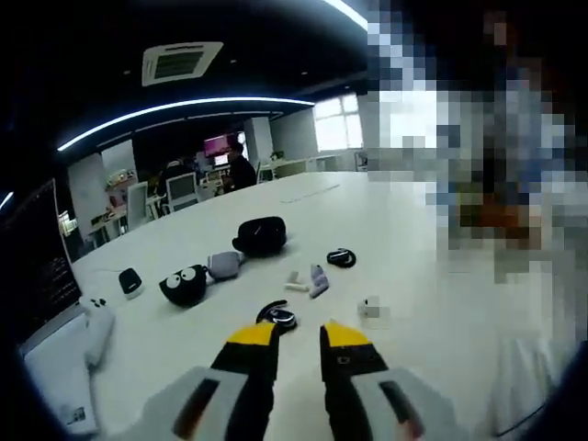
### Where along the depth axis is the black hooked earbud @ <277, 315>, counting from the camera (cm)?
18 cm.

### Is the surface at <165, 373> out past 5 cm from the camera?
Yep.

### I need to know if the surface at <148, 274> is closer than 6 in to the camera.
Nope.

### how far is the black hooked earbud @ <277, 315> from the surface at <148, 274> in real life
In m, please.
0.31 m.

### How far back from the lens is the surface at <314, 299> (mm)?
212 mm.

